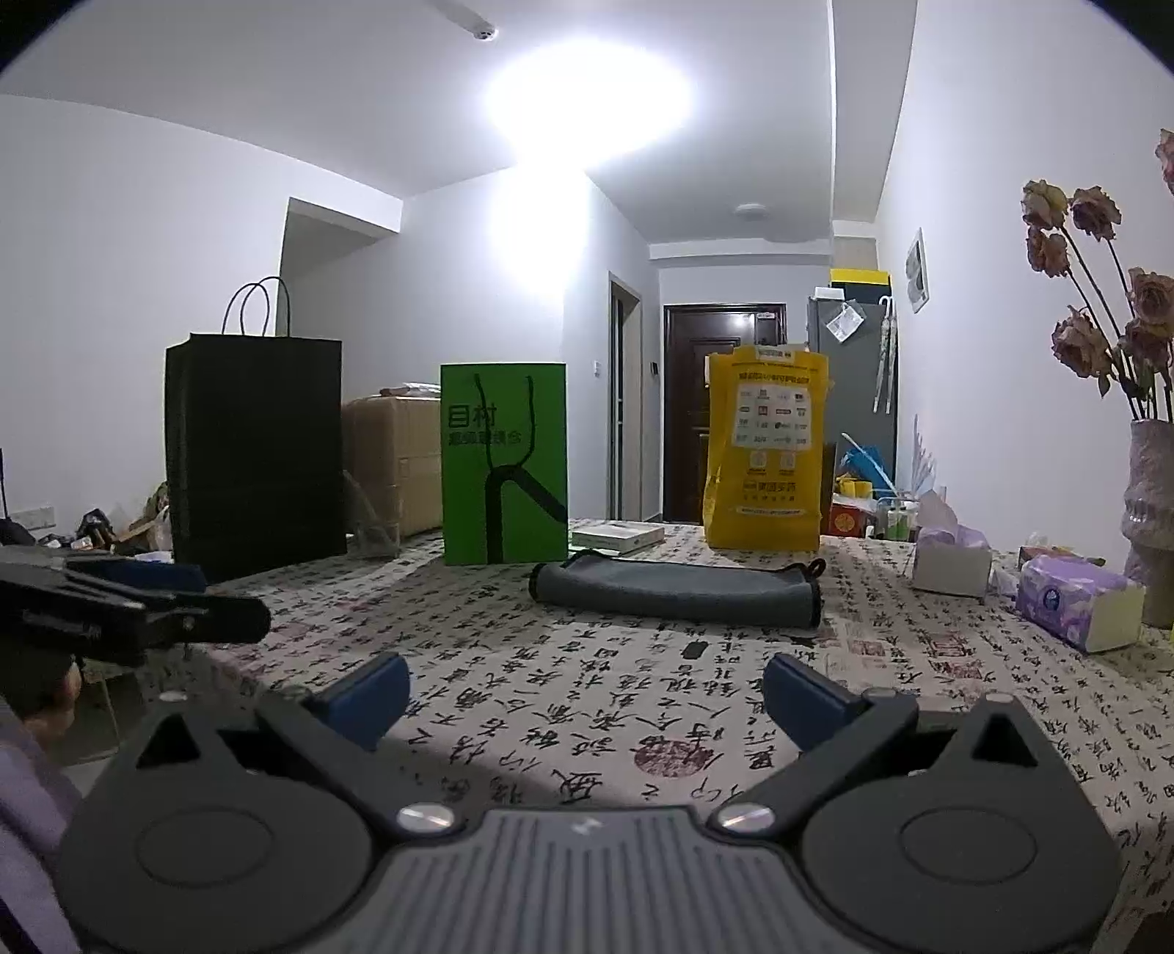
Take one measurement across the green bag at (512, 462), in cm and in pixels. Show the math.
Real size ≈ 16.6 cm
Edges: (441, 464), (565, 462)
Size in pixels = √((565 - 441)² + (464 - 462)²) = 124 px
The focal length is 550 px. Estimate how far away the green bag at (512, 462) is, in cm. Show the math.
Depth = focal length × real size / size in pixels = 550 × 16.6 / 124 = 73.6 cm
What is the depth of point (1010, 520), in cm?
113.8
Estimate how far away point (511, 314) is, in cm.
323.4
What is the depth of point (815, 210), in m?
3.473
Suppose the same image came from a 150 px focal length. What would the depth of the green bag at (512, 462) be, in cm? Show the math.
Depth = focal length × real size / size in pixels = 150 × 16.6 / 124 = 20.1 cm
